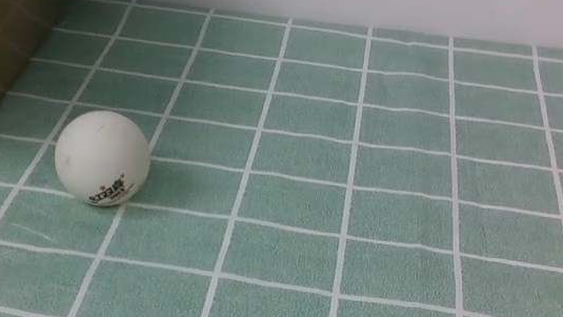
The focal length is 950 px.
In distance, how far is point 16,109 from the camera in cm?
47.3

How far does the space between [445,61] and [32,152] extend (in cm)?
24.8

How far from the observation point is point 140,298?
361 millimetres

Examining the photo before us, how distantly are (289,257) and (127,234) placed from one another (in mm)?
68

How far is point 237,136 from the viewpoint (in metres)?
0.470

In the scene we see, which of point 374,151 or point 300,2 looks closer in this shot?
point 374,151

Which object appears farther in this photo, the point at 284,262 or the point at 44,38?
the point at 44,38

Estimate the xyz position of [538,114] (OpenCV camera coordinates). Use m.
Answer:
(0.136, -0.023, 0.518)

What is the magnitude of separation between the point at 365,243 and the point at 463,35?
0.230m

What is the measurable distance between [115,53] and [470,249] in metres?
0.235

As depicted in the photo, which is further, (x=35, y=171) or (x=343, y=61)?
(x=343, y=61)

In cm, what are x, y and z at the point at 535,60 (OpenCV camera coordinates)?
(14.8, -5.7, 57.6)

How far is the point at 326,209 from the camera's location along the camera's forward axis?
425 millimetres

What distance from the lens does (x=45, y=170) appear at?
1.411ft

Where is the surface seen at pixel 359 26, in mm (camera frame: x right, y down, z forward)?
(47, -80, 595)

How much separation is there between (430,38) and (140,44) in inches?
6.91

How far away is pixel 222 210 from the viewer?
415mm

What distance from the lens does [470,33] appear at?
0.592 meters

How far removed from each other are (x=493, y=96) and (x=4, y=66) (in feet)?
0.848

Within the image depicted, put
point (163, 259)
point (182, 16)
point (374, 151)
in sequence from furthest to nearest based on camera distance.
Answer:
point (182, 16) > point (374, 151) > point (163, 259)

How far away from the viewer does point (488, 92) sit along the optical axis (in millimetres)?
535

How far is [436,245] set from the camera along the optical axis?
40.9 cm

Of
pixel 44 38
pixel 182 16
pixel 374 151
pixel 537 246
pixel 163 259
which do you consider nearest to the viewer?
pixel 163 259
